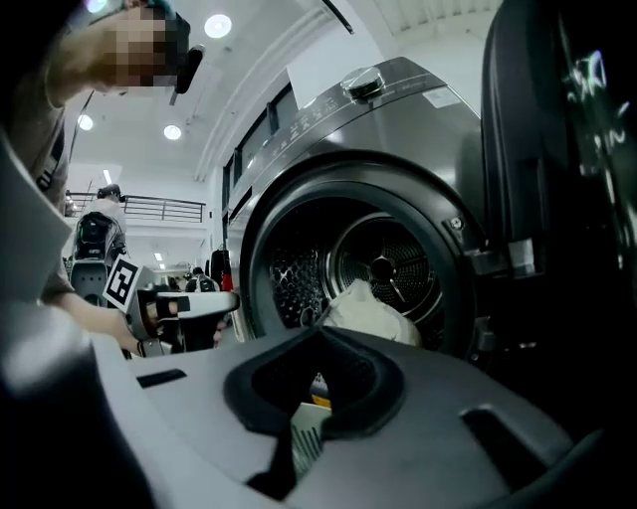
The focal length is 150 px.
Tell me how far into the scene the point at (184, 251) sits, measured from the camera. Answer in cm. 399.7 cm
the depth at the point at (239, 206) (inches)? 14.3 in
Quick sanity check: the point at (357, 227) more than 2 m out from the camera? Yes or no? no
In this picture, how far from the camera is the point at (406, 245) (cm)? 54.6 cm
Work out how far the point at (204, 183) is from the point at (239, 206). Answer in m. 6.306 m
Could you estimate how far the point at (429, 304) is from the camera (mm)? 473 mm
